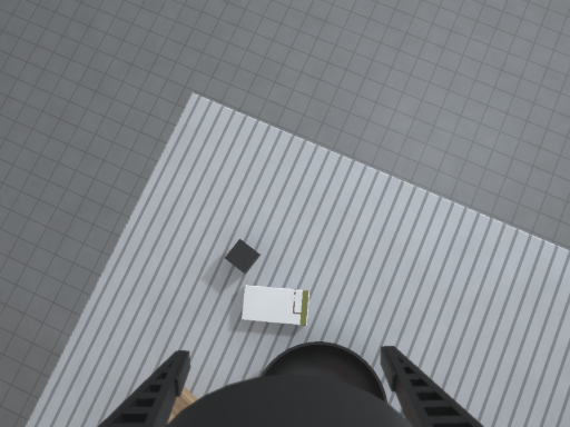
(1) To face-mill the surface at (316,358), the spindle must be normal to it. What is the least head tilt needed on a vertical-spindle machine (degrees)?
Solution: 36
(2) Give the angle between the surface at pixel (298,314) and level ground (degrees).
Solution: 0
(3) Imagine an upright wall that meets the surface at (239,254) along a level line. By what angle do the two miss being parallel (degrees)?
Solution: 90
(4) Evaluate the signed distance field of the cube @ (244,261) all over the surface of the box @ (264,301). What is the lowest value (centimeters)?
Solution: 1.3
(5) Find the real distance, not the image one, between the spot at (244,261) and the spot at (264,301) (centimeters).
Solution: 4.9
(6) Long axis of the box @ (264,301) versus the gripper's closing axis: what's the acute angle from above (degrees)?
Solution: 6
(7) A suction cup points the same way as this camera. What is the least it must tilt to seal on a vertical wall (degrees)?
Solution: 81
